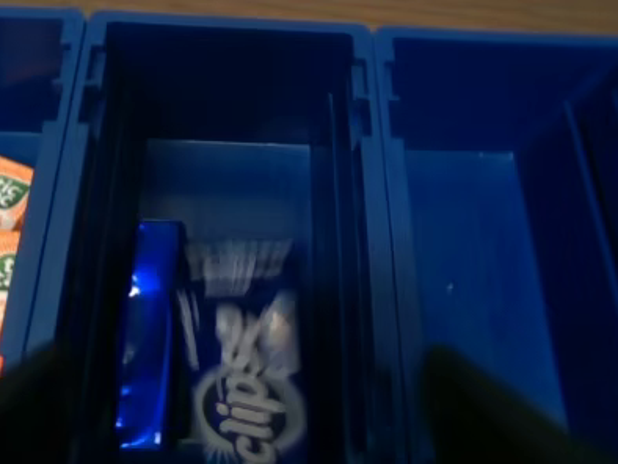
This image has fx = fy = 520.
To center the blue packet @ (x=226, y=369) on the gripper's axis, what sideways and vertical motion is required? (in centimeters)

Go 1.2 centimeters left and 7.3 centimeters down.

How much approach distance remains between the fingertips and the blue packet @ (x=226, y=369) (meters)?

The blue packet @ (x=226, y=369): 0.060 meters.

